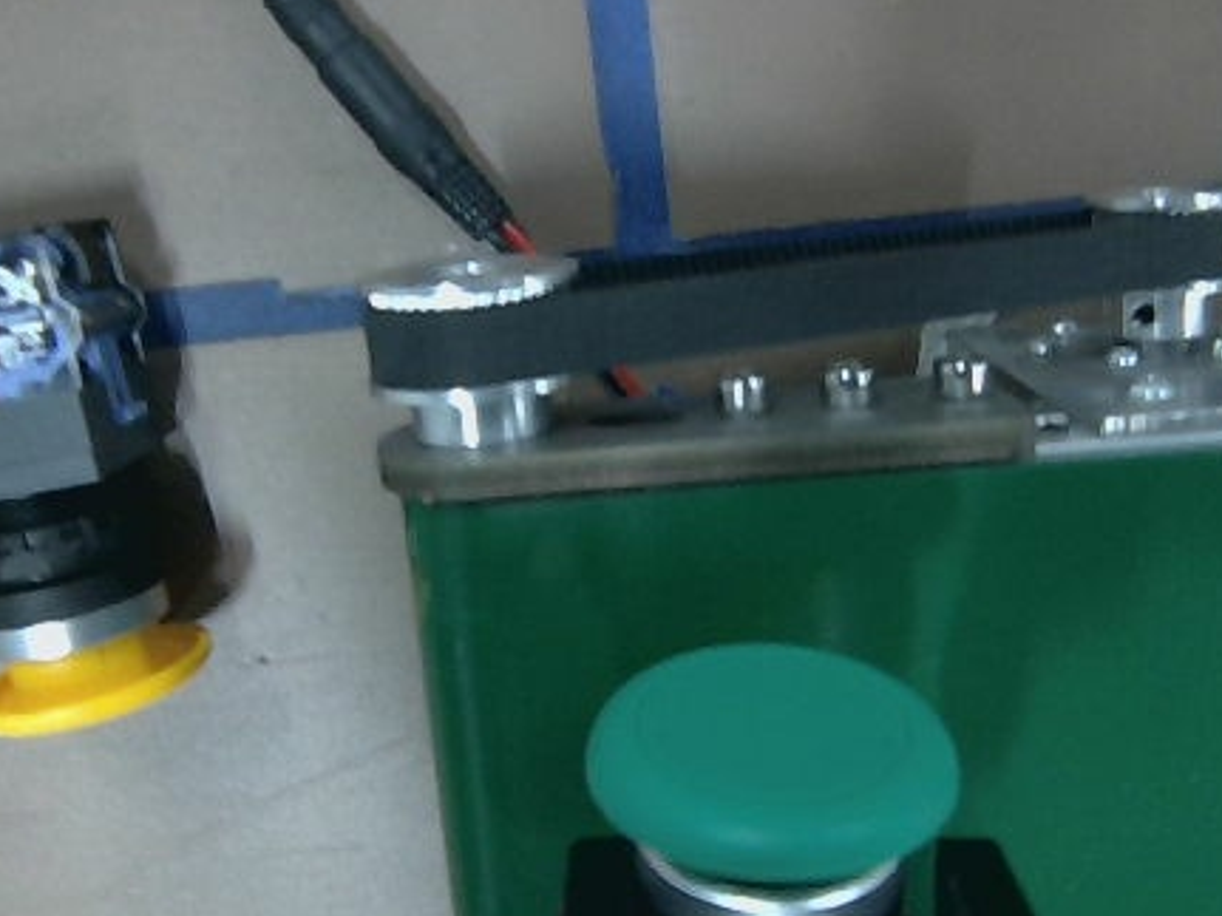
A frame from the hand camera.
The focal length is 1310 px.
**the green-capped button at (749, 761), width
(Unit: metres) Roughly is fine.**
Just about 0.04 m.

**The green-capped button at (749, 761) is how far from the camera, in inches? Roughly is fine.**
Depth: 5 in.

